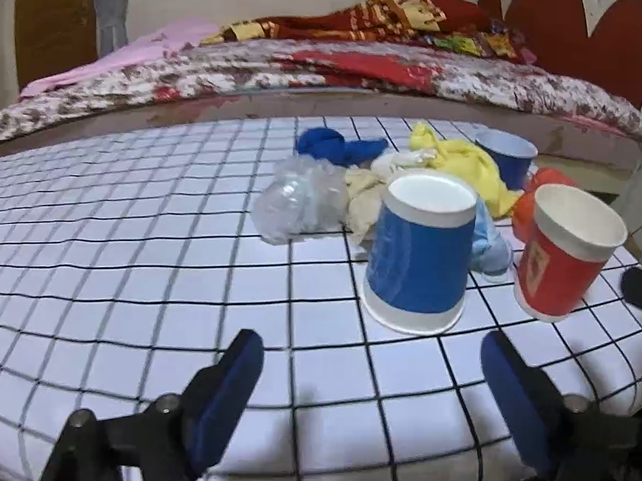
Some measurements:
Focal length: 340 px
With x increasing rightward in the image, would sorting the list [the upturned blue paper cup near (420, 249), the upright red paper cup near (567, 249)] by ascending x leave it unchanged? yes
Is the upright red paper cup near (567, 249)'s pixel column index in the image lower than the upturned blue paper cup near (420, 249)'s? no
